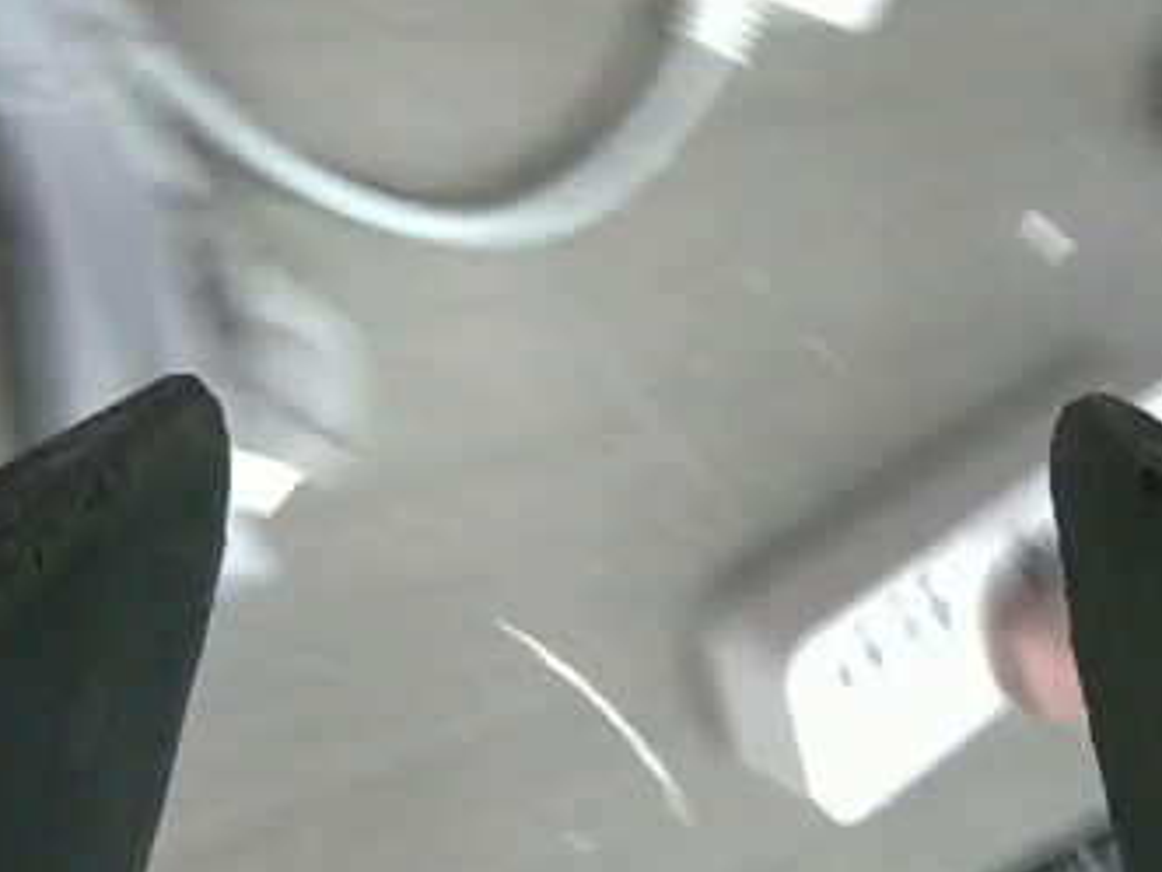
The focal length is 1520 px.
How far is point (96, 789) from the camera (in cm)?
11.4
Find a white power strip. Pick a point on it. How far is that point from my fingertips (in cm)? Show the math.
Where the fingertips would meet: pixel (631, 402), depth ~ 14.9 cm
White power strip: pixel (859, 691), depth ~ 35.2 cm
Ahead = object depth - fingertip depth = 35.2 - 14.9 = 20.3 cm
Right of the fingertips ~ 5.0 cm
Down from the fingertips ~ 9.2 cm
Distance = sqrt(ahead**2 + right**2 + down**2) = sqrt(20.3**2 + 5.0**2 + 9.2**2) = 22.8 cm
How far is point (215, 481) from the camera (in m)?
0.146
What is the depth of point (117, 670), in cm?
11.8
